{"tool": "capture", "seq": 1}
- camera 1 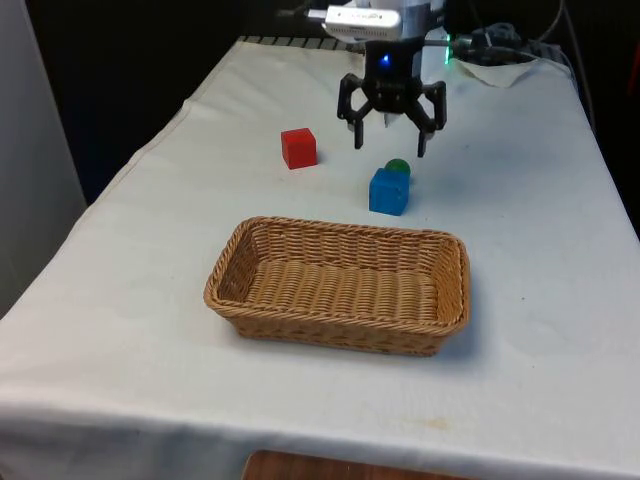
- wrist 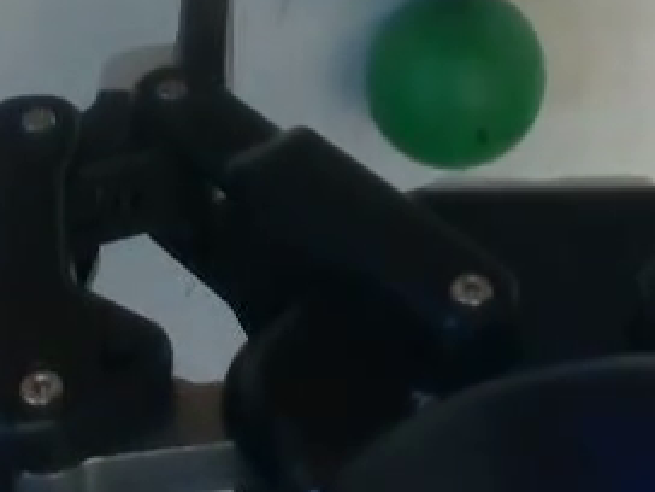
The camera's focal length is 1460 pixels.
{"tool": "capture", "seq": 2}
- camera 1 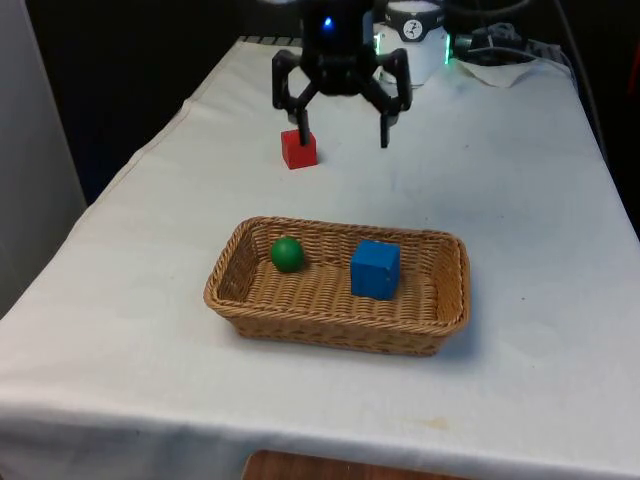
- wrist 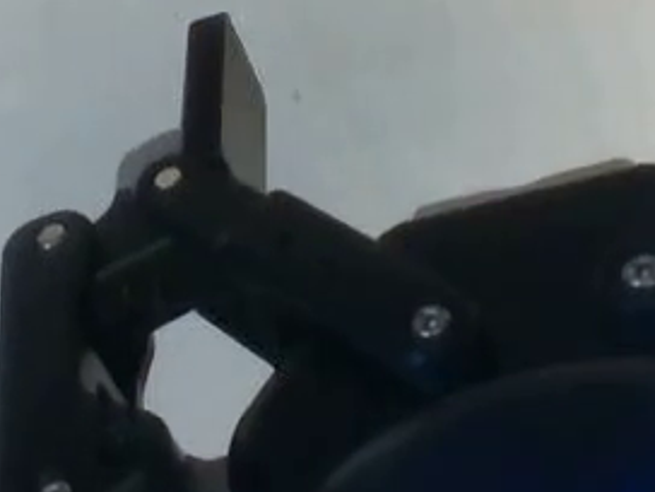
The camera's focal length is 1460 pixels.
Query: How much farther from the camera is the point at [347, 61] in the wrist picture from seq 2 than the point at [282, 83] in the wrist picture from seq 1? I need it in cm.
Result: 11.5 cm
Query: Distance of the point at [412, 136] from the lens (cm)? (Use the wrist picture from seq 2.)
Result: approx. 51.3 cm
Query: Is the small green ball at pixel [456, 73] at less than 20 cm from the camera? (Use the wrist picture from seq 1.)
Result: no
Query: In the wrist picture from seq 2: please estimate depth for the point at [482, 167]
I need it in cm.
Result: approx. 52.1 cm
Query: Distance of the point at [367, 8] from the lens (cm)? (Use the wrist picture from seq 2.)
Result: approx. 47.6 cm
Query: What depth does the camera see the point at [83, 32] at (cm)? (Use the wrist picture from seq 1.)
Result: approx. 36.5 cm
